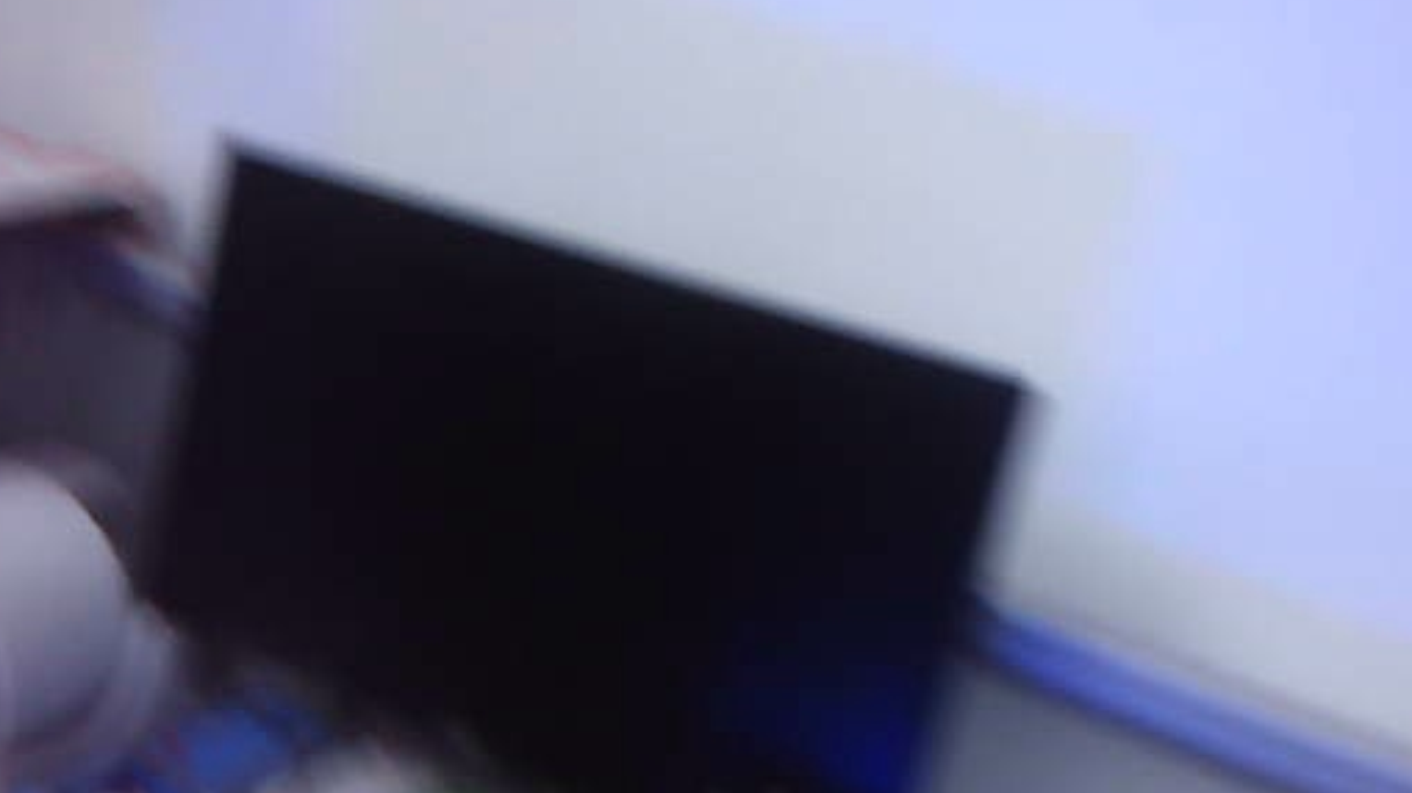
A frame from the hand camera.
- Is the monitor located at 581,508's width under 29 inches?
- Yes
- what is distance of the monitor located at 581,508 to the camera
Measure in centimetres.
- 70.4 centimetres
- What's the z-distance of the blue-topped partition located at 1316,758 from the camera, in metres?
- 0.668 metres
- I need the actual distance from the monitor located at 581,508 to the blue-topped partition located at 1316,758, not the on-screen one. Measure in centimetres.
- 41.7 centimetres
